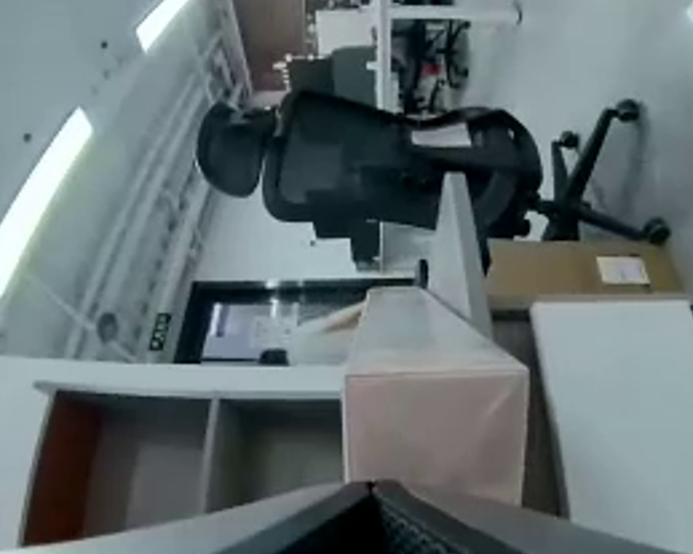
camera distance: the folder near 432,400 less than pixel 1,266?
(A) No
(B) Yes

B

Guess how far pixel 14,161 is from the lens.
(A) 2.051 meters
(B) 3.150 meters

A

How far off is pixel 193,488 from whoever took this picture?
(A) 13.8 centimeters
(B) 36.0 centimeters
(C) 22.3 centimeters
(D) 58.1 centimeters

D

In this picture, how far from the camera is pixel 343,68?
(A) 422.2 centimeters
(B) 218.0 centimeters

B

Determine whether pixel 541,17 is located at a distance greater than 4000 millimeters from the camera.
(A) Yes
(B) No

B

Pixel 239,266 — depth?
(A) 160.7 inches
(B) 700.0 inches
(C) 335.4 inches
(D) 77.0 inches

A

